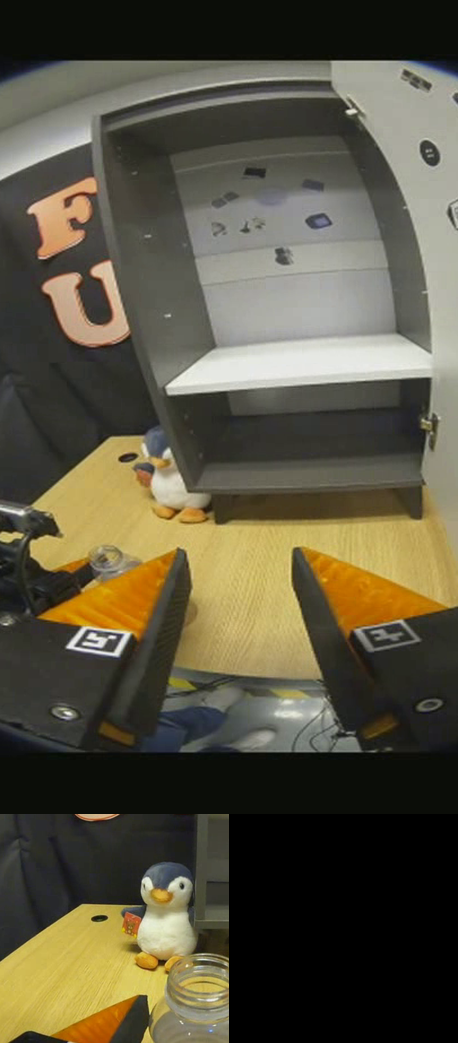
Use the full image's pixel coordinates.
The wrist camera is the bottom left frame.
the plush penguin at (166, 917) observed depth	0.393 meters.
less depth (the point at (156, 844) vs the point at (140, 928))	The point at (140, 928).
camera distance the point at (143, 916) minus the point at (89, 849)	-0.373 meters.
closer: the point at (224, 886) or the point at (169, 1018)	The point at (169, 1018).
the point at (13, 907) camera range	0.867 meters.
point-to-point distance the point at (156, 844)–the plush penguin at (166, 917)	0.443 meters.
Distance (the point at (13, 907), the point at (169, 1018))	0.906 meters.
